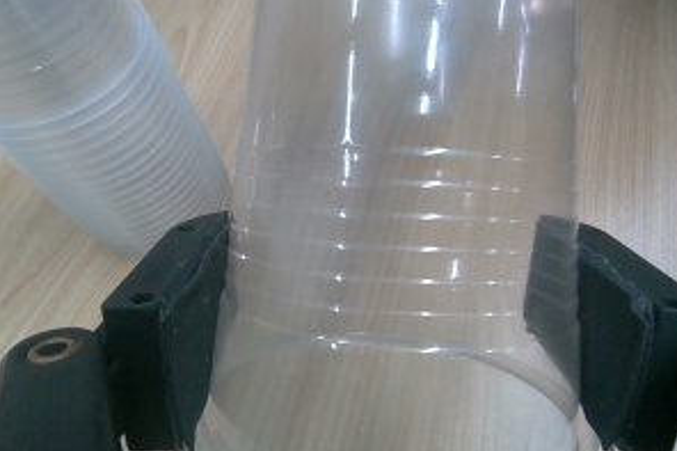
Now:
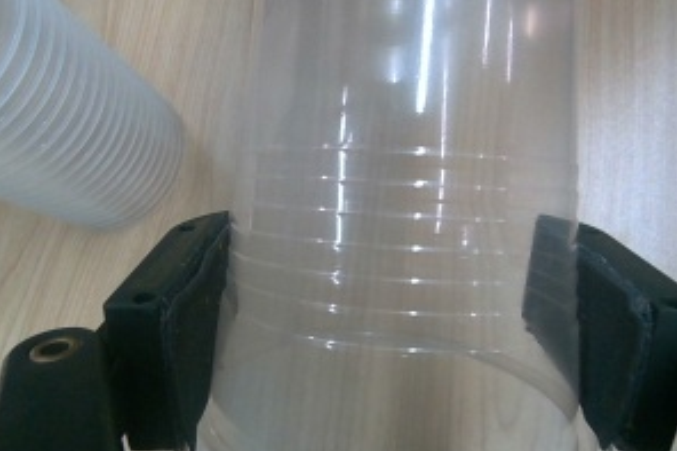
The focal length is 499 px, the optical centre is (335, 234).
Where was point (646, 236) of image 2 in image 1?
hidden
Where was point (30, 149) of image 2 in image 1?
[108, 159]
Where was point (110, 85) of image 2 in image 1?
[186, 123]
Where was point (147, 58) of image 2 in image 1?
[205, 116]
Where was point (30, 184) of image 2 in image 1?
[92, 192]
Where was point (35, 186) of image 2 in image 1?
[95, 195]
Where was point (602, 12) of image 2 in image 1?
[610, 147]
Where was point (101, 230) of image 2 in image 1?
[130, 256]
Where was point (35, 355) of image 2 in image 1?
on the gripper
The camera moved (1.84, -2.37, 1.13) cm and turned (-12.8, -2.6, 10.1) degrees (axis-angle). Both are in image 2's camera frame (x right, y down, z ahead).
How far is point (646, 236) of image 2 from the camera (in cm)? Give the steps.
Same point in image 1: hidden, so can't triangulate
Depth by eye ~ 17.5 cm
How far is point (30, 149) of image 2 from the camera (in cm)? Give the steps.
Same point in image 1: (108, 159)
Lens distortion: small
Without the rotation = (108, 159) rotated by (12.8, 2.6, -10.1) degrees = (104, 84)
Shift in x = 104 - 30 = 74 px
Pixels from centre = 104 - 335 = -231 px
Depth = (focal length * move right - pixels from centre * move ahead) / shift = (499 * 1.84 - (-231) * 1.13) / 74 = (918.16 - (-261.03)) / 74 = 1179.19 / 74 = 15.9 cm
